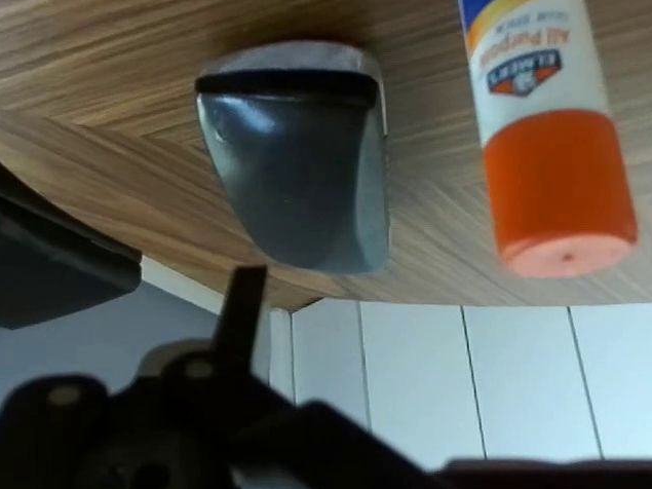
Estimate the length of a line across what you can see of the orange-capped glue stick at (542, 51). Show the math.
True span: about 2.7 cm
Opposite edges: (470, 67), (593, 41)
Apparent span = sqrt((593 - 470)^2 + (67 - 41)^2) = 126 px
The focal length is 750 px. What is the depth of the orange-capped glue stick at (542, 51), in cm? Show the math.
Distance from the camera = focal length * true span / apparent span = 750 * 2.7 / 126 = 16.1 cm
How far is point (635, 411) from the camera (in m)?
2.567
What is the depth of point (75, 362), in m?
2.298
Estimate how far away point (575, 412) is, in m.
2.659
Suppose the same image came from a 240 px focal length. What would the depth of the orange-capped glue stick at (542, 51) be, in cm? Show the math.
Distance from the camera = focal length * true span / apparent span = 240 * 2.7 / 126 = 5.1 cm
